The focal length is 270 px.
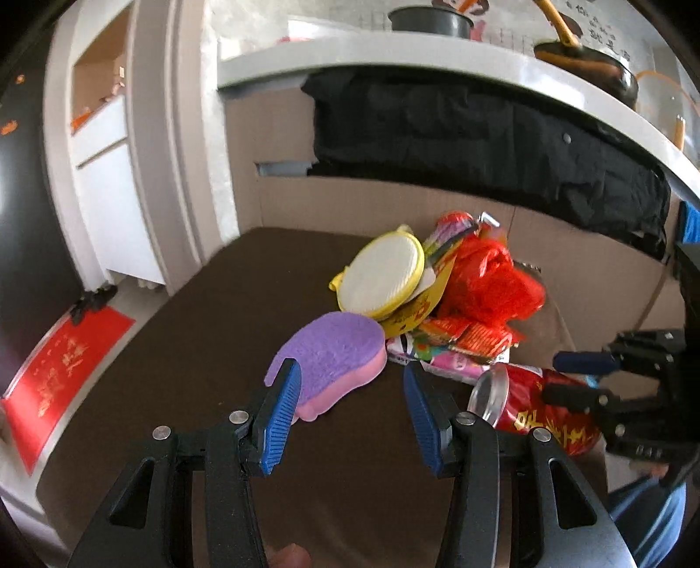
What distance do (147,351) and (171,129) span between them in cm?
31.7

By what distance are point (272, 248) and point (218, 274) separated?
98 millimetres

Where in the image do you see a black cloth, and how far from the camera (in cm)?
(481,131), 28.5 cm

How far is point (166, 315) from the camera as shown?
0.28 meters

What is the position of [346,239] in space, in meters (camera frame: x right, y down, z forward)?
(-0.007, -0.090, 0.436)

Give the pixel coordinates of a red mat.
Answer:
[57,376]

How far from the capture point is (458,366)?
0.21 m

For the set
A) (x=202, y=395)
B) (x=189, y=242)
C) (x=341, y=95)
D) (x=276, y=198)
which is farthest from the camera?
(x=276, y=198)

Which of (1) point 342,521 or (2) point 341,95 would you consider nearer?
(1) point 342,521

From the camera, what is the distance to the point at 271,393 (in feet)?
0.29

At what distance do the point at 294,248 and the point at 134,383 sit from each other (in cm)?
29.8

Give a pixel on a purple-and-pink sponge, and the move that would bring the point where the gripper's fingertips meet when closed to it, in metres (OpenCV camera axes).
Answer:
[337, 354], offset (-0.010, 0.011, 0.072)

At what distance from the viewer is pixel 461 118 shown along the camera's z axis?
0.28 meters

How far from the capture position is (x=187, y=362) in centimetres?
22.7

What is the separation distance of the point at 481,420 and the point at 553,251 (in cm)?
43.4

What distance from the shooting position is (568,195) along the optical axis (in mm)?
281

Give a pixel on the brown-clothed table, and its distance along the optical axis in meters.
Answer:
[184,350], 0.240 meters

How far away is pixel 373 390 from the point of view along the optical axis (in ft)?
0.69

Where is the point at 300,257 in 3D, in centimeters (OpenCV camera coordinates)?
(-7.3, -5.5, 39.0)

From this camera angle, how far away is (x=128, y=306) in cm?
105.0

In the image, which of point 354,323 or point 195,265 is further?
point 195,265
